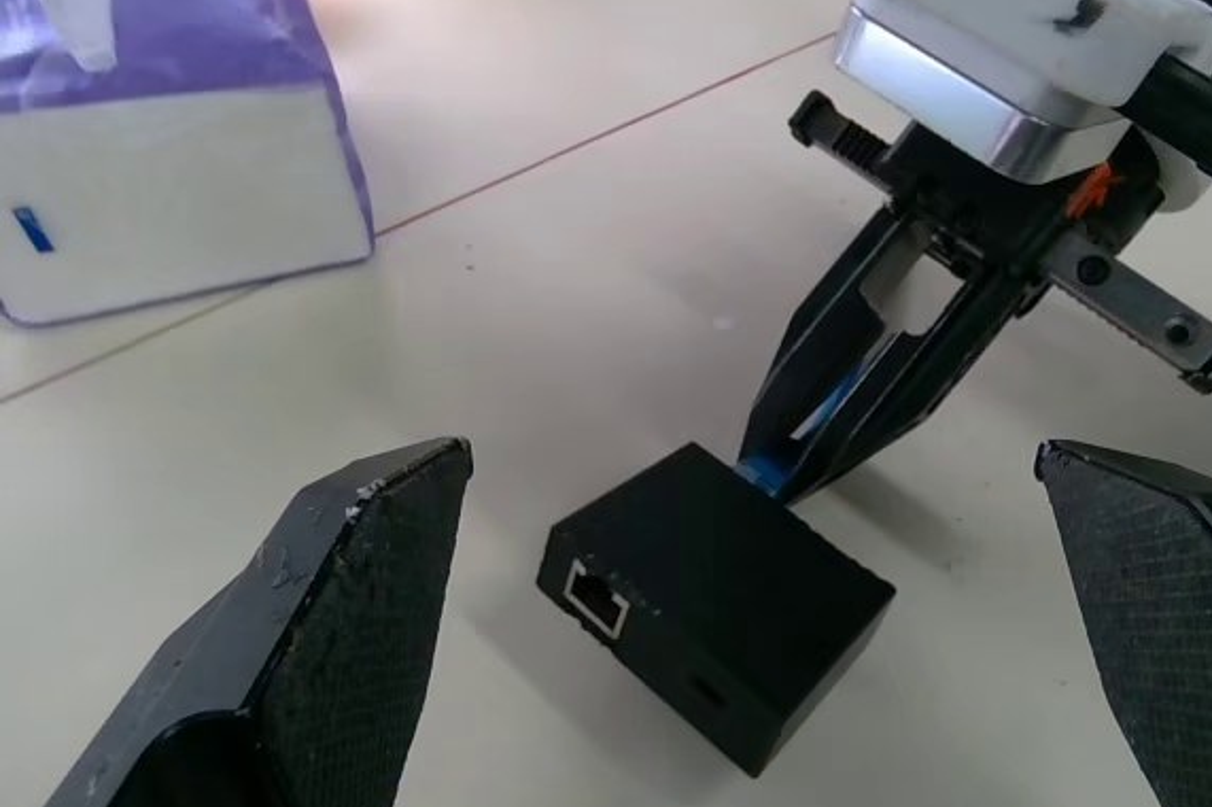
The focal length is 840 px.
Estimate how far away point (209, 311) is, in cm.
23.3
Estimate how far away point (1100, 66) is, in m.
0.110
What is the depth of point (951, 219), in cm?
16.5
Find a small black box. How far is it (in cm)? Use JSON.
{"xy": [690, 572], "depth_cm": 16.2}
